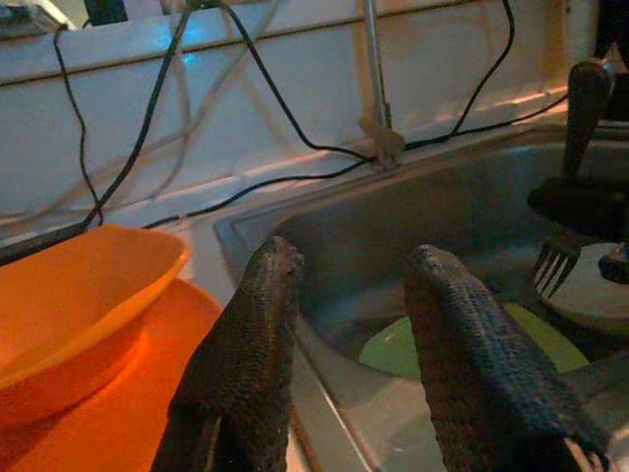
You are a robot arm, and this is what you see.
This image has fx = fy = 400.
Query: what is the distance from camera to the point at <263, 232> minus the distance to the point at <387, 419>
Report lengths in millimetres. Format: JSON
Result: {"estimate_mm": 255}
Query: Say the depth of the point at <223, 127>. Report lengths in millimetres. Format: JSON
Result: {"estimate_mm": 510}
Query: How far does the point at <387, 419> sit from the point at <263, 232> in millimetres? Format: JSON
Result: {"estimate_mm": 286}
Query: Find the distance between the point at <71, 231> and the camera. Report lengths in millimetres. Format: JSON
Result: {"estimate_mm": 448}
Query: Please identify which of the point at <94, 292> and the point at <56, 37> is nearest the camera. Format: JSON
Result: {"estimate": "point at <94, 292>"}
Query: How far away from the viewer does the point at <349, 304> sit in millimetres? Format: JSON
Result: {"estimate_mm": 520}
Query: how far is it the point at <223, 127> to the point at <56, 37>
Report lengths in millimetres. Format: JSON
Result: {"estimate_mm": 192}
